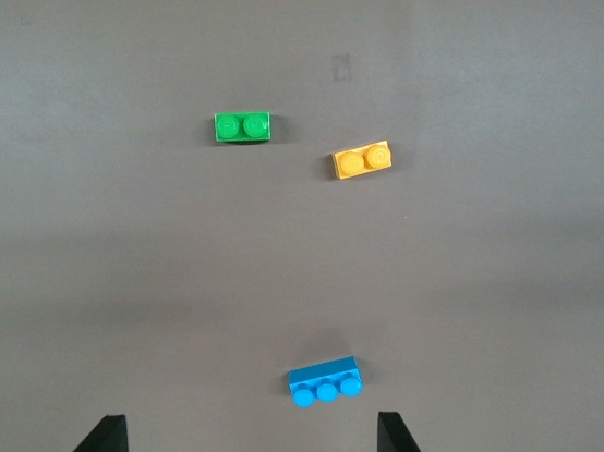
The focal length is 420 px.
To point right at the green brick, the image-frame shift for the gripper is up.
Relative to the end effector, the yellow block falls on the right.
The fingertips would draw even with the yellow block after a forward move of 13.2 inches.
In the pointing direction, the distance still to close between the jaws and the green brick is 12.7 inches.
